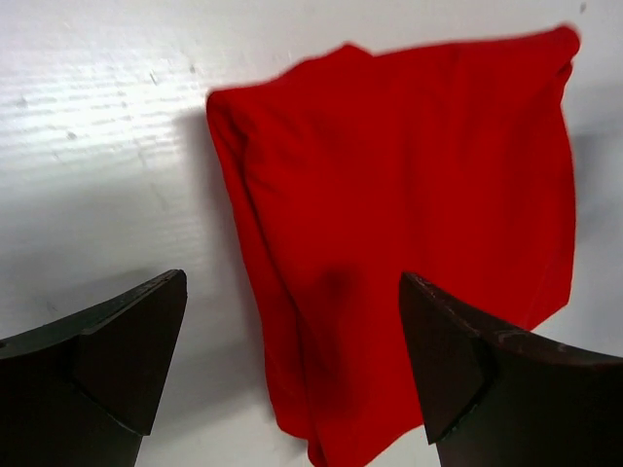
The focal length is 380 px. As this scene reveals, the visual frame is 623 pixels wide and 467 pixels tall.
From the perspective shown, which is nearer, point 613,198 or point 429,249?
point 429,249

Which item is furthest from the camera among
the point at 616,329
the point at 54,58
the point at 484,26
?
the point at 616,329

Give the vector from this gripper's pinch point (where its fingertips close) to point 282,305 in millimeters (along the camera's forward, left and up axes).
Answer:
(34, 5, -16)

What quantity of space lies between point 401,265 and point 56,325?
16.1 cm

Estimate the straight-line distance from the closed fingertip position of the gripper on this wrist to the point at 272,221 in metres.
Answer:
0.03

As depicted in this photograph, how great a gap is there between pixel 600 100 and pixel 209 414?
15.69 inches

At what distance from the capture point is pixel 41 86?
5.84 inches

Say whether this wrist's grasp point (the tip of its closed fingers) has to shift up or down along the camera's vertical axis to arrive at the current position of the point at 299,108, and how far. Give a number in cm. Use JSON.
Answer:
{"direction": "up", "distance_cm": 7.2}

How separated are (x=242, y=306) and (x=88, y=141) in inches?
4.18

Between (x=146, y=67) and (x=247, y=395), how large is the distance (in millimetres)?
173

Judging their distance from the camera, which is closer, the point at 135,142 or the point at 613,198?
the point at 135,142

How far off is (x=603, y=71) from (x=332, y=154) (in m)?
0.30

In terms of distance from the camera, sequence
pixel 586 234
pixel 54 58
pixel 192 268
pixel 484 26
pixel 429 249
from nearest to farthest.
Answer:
1. pixel 54 58
2. pixel 192 268
3. pixel 429 249
4. pixel 484 26
5. pixel 586 234

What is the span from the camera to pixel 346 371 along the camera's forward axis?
0.19 m

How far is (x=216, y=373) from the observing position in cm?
20.2

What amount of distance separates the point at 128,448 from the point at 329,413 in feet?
0.37

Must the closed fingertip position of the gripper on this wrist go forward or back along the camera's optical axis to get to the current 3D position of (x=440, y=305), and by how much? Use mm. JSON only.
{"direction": "back", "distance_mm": 44}

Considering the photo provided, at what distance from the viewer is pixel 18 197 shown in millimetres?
151

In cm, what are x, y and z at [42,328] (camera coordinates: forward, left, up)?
(9.0, 6.2, -2.2)

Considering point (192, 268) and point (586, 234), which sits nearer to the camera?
point (192, 268)

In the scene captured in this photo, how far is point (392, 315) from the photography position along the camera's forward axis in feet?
0.66

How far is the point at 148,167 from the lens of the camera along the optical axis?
0.561ft

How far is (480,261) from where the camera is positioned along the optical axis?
239 mm

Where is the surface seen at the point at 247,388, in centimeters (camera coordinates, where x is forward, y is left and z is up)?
(21.2, 3.1, -8.4)

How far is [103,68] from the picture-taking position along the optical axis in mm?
157

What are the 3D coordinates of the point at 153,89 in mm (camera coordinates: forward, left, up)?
(167, 66, 65)

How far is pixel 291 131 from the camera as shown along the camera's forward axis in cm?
16.3
